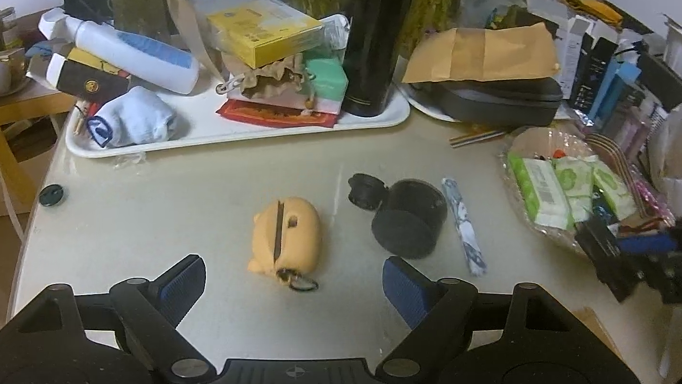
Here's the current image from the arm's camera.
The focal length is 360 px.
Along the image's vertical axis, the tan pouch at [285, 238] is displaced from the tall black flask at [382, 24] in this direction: down.
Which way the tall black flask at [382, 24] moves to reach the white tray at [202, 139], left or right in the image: left.
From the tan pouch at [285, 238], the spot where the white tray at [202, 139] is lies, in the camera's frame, 89 millimetres to the left, 84 millimetres up and 107 millimetres forward.
